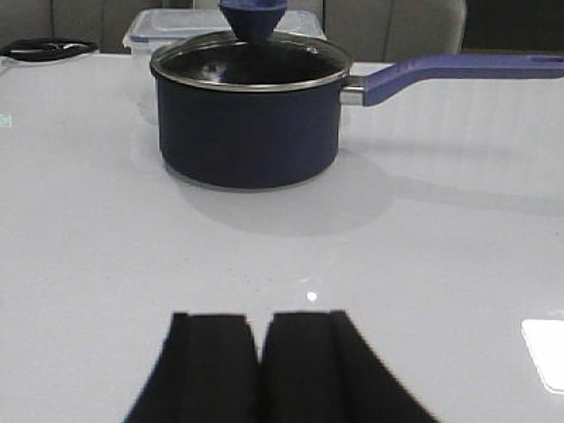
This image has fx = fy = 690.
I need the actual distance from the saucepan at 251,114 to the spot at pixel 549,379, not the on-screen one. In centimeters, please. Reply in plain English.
It's about 27.5 cm.

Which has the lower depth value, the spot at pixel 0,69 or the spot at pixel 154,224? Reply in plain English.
Should be the spot at pixel 154,224.

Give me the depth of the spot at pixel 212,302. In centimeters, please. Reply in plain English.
Looks like 45.8 cm.

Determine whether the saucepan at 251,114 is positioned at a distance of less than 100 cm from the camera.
Yes

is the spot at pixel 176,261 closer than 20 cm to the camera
No

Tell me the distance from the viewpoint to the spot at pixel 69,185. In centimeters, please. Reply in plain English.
60.2 cm or so.

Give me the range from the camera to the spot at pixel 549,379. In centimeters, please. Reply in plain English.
The depth is 40.3 cm.

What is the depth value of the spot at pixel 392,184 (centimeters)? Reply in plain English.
I'd say 61.7 cm.

